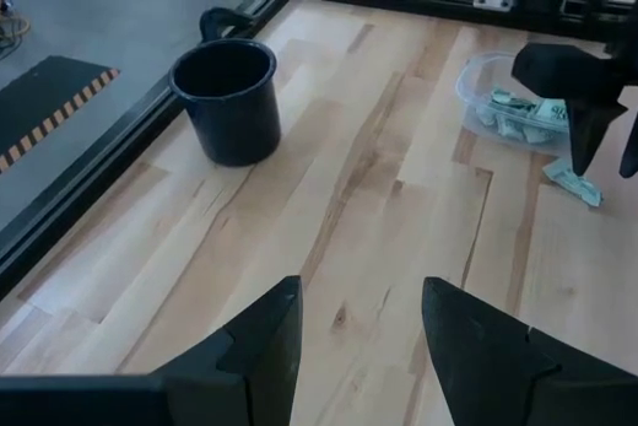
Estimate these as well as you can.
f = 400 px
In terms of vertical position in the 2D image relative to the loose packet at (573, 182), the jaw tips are further down.
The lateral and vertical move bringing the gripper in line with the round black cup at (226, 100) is 3.9 inches to the left and 1.6 inches up.
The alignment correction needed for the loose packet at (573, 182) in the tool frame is 8.7 inches to the right and 1.3 inches down.
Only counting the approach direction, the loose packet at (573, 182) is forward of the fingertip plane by 10.6 inches.
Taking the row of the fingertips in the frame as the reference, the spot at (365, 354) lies below it.
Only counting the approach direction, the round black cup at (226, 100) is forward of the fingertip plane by 10.6 inches.
